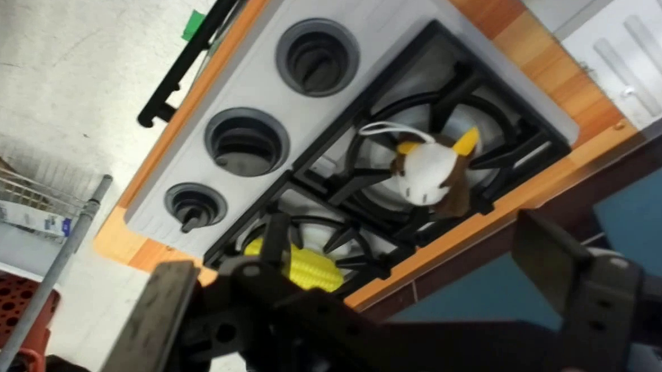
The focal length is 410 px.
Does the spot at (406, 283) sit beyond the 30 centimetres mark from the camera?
Yes.
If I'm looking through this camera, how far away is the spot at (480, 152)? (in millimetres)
282 millimetres.
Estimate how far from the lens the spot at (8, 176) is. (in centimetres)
101.7 centimetres.
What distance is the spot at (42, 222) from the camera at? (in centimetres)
106.0 centimetres.
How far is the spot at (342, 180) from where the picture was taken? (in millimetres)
298 millimetres.
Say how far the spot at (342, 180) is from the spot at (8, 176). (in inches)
42.2 inches.
